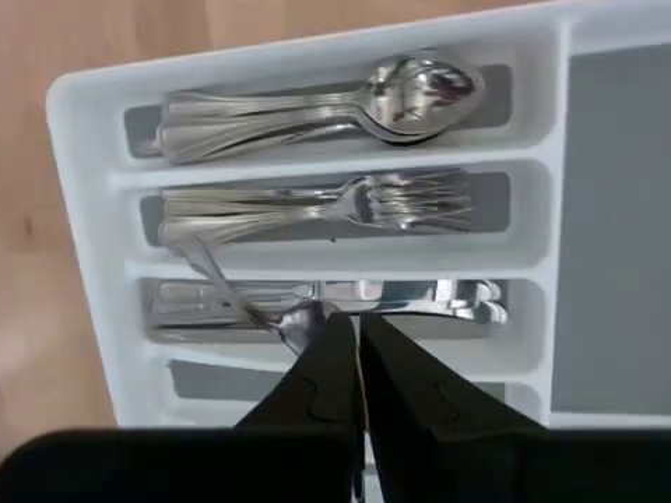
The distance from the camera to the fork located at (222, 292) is 28.7cm.
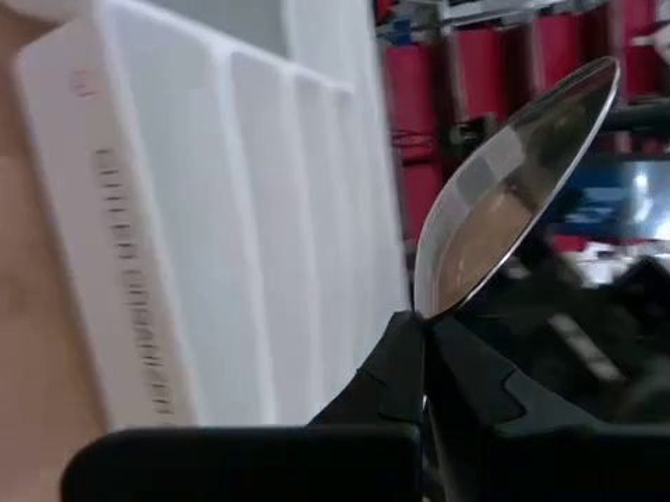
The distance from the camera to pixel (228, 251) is 22.8cm.
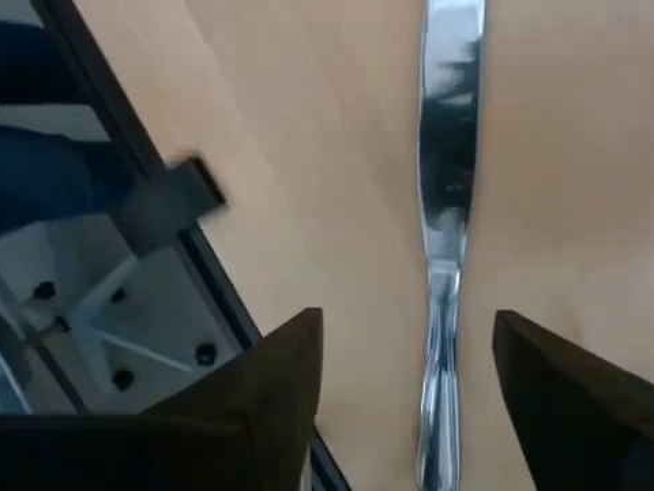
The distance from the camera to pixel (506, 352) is 9.3cm.
